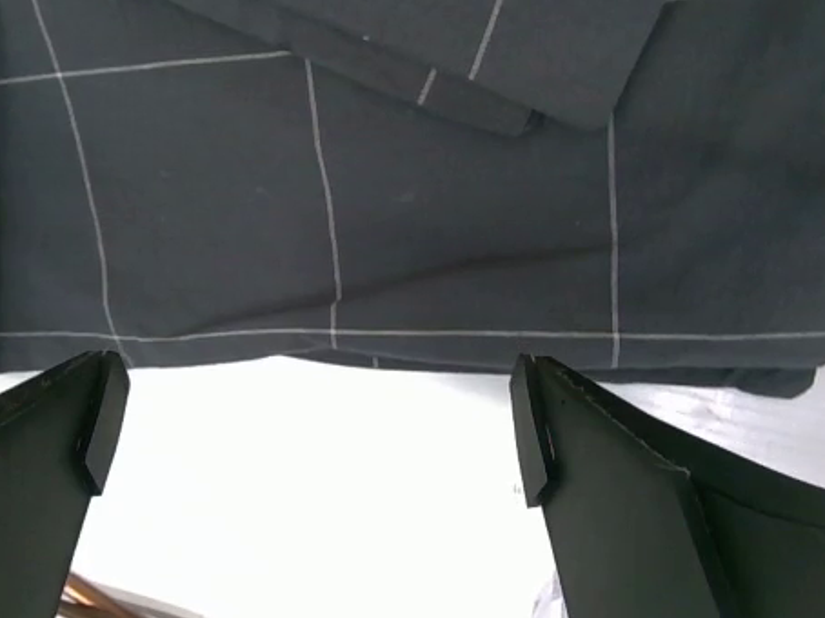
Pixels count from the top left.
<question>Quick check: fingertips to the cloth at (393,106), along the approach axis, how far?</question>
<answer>10.1 centimeters</answer>
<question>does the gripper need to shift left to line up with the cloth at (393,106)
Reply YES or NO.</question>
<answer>NO</answer>
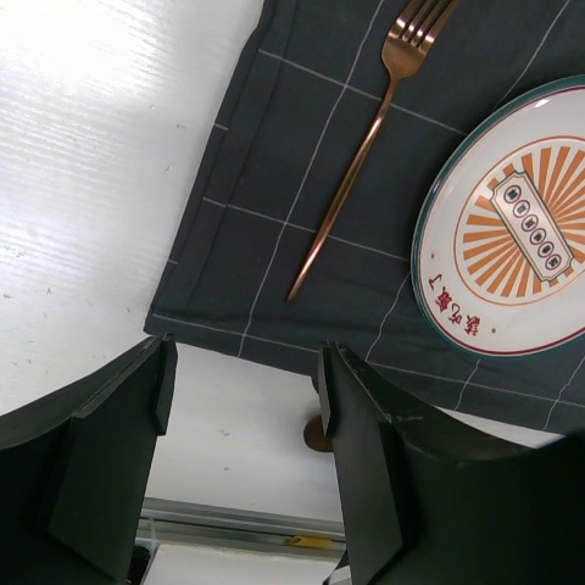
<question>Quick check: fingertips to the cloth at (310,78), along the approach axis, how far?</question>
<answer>18.4 centimeters</answer>
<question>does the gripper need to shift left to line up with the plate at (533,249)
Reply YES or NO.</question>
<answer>NO</answer>
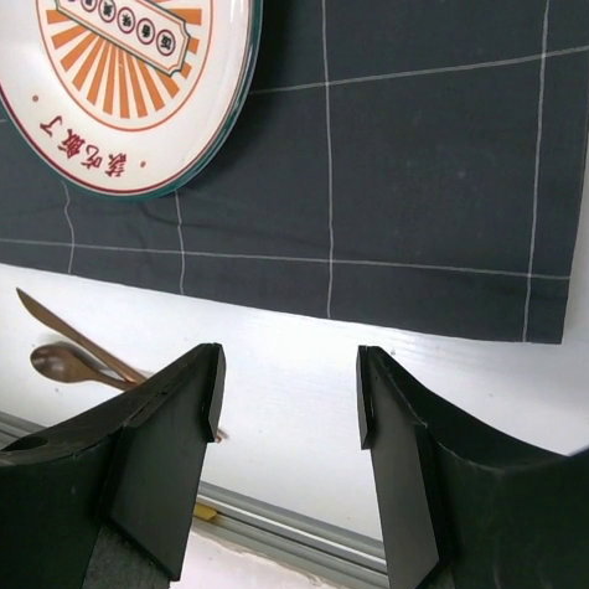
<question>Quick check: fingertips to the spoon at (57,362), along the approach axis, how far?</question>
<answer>12.1 centimeters</answer>
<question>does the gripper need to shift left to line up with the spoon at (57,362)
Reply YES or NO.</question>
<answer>YES</answer>
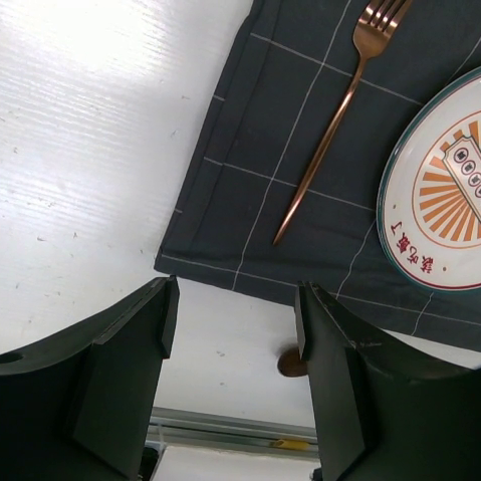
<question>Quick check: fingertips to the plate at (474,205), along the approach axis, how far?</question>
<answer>16.3 centimeters</answer>
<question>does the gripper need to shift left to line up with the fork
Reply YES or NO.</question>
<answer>NO</answer>
